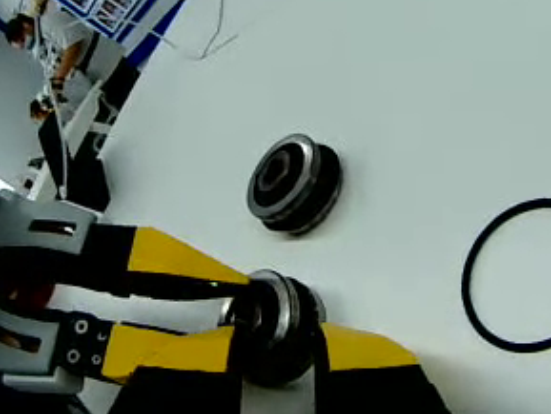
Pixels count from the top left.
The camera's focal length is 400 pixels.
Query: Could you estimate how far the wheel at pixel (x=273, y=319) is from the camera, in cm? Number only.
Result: 13.5
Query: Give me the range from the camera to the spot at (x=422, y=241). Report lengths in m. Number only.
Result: 0.126
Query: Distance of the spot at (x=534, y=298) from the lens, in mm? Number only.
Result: 89
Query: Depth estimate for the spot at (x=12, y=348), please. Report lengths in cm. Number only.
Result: 12.6
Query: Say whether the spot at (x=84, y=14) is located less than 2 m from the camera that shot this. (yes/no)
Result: No
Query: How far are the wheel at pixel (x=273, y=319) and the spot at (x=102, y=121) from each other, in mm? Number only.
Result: 2203
